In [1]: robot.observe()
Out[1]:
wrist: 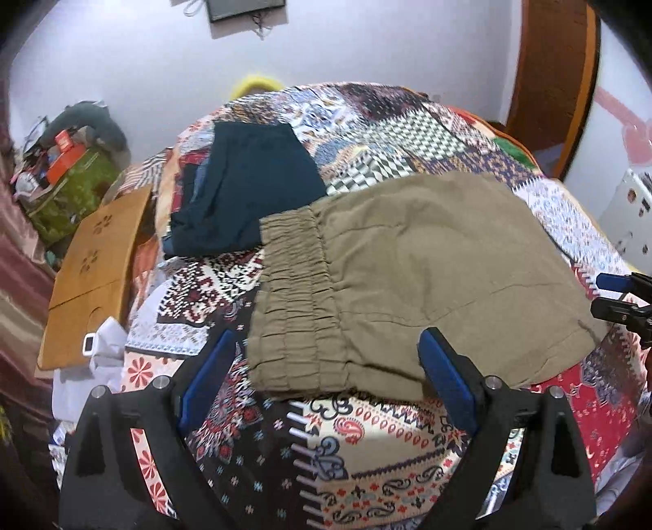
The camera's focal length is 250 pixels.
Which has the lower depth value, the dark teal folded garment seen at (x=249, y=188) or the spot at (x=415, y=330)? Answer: the spot at (x=415, y=330)
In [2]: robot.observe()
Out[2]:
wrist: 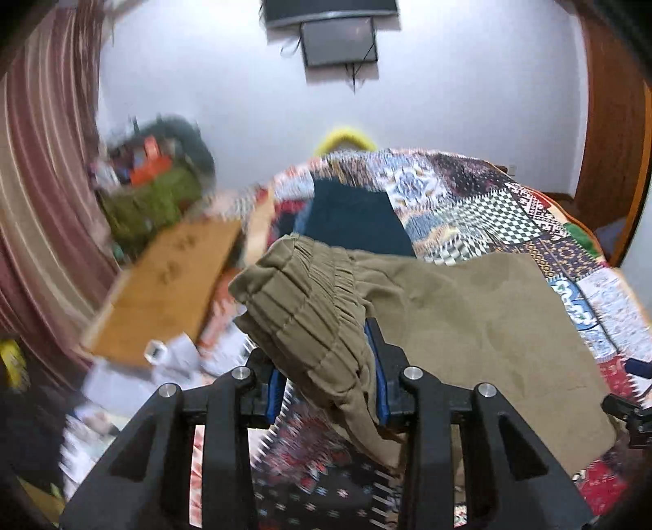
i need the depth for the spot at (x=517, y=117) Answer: That's 45.4 inches.
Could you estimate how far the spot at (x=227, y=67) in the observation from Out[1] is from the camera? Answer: Around 38.3 inches.
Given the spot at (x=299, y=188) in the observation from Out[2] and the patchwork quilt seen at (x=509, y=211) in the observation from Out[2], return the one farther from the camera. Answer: I think the spot at (x=299, y=188) in the observation from Out[2].
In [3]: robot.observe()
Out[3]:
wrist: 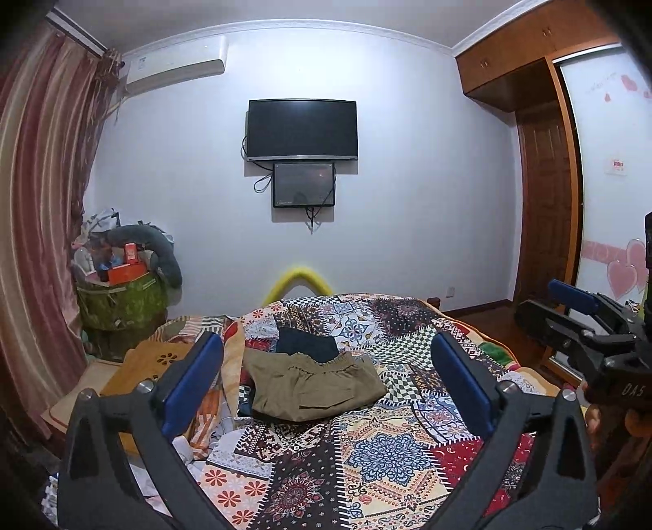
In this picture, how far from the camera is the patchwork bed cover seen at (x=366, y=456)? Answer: 11.8 inches, roughly.
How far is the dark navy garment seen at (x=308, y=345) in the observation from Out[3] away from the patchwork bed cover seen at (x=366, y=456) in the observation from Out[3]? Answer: Around 16.8 inches, point to point.
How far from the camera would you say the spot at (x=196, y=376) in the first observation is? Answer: 2.8 inches or so.
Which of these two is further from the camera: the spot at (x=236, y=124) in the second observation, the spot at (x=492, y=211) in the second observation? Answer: That's the spot at (x=236, y=124) in the second observation.
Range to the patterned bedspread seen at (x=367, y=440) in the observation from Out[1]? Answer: 4.1 inches or so.
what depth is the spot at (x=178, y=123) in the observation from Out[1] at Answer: Around 43.9 inches.
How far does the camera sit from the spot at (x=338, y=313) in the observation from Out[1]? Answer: It's roughly 5.5 inches from the lens.
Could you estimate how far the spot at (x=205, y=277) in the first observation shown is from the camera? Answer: It's roughly 13.2 inches from the lens.
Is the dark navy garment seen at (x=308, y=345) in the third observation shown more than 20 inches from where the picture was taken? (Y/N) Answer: Y.
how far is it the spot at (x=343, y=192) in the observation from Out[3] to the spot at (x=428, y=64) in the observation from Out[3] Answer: 56.8 inches or so.
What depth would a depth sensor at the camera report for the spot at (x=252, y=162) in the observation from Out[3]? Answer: 59.4 inches or so.
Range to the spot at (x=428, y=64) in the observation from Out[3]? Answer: Its depth is about 59.6 inches.
